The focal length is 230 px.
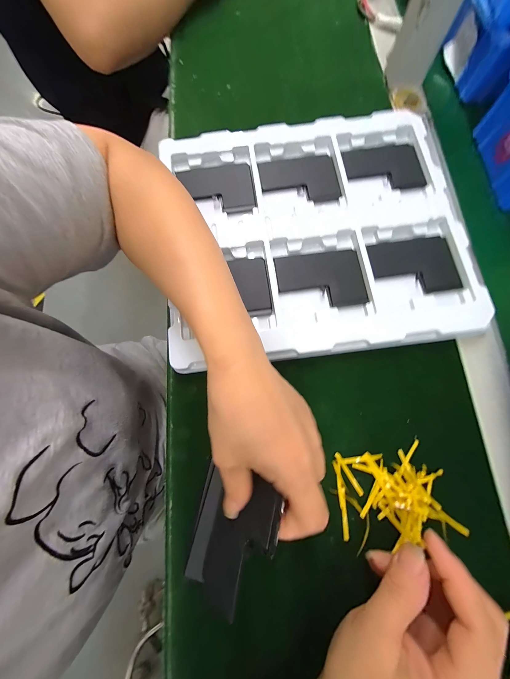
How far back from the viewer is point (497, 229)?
1.109 ft

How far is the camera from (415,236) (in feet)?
0.85

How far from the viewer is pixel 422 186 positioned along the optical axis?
0.885ft

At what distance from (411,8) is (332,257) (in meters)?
0.30

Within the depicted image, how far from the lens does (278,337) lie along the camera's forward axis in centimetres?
22.6

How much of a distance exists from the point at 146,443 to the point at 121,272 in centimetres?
72.4

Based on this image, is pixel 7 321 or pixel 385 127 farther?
pixel 385 127

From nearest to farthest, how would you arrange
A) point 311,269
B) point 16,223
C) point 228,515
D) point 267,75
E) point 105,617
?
point 16,223
point 228,515
point 311,269
point 267,75
point 105,617

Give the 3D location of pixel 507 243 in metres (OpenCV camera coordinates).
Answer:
(0.362, -0.139, 0.337)

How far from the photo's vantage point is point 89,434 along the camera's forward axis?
18.9 cm

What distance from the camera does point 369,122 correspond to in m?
0.28

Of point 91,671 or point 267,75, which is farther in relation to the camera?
point 91,671

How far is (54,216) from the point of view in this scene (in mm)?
152

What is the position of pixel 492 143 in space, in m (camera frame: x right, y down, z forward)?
(0.279, -0.231, 0.276)

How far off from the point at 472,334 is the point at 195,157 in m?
0.36

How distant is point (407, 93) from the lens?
0.31m

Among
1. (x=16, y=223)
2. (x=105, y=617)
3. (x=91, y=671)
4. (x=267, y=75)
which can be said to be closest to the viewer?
(x=16, y=223)

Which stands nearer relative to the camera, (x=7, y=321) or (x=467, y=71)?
(x=7, y=321)

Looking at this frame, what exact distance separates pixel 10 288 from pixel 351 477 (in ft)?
0.98

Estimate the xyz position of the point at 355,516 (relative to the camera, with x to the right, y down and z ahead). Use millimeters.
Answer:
(90, 159, 211)

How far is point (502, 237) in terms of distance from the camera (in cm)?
33.9

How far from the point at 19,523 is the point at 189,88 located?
50.0 centimetres

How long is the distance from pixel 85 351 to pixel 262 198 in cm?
24.3
